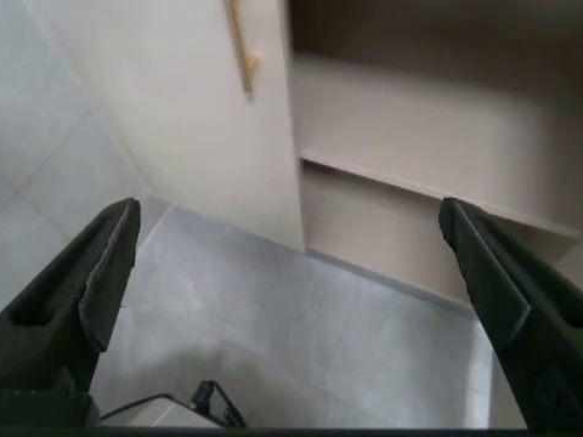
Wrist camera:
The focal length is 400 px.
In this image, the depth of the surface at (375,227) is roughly 33.7 inches.
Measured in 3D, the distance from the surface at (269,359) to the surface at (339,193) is 15.8 inches.
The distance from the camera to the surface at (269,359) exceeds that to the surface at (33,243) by 5.9 inches.
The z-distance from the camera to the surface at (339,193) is 35.5 inches.
